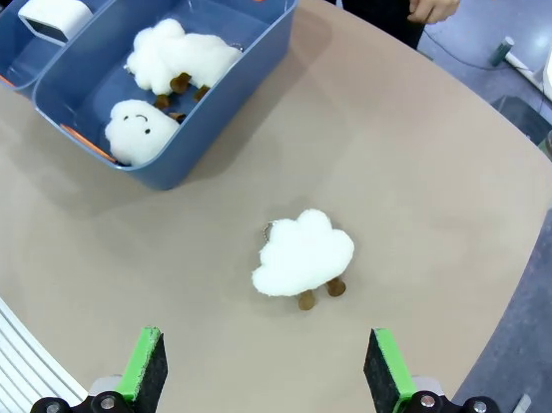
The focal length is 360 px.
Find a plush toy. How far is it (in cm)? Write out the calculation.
Pixel: (305, 254)
Edge pixels: (294, 295), (321, 211)
Span in pixels = √((321 − 294)² + (295 − 211)²) = 88 px
Real span ≈ 8.6 cm
Distance from the camera = focal length × real span / span in pixels = 360 × 8.6 / 88 = 35.2 cm
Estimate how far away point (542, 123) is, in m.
0.831
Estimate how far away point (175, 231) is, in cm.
39.4
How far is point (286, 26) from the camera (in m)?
0.344
